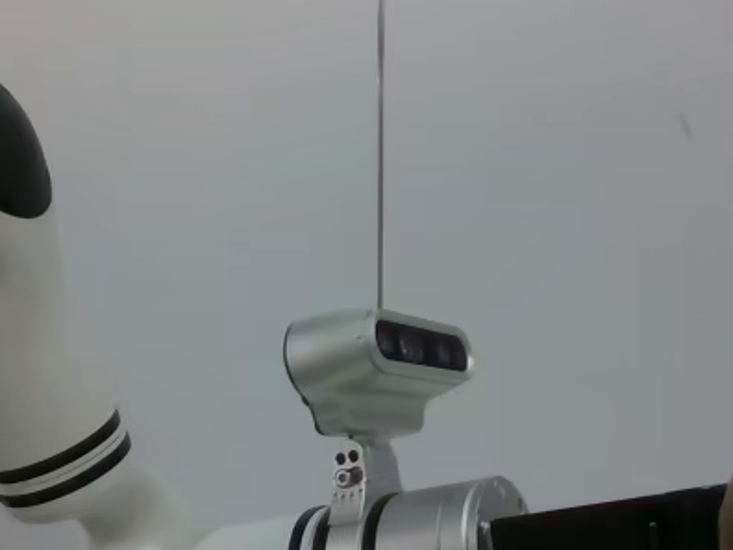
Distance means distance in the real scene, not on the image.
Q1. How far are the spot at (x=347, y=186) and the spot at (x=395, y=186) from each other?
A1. Approximately 3.6 cm

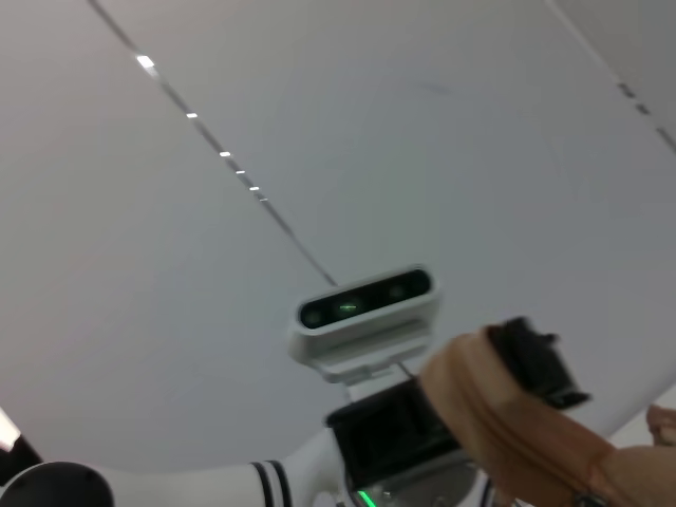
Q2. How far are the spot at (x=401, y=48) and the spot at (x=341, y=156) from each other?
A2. Approximately 14.2 cm

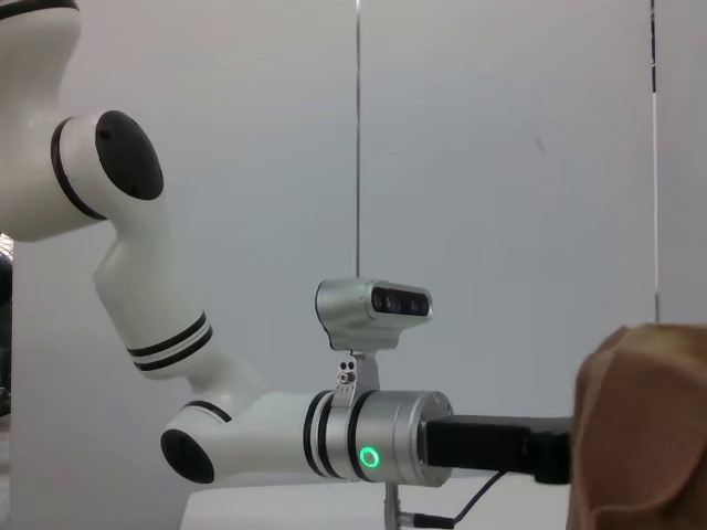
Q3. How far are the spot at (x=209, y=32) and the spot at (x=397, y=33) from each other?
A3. Approximately 22.9 cm

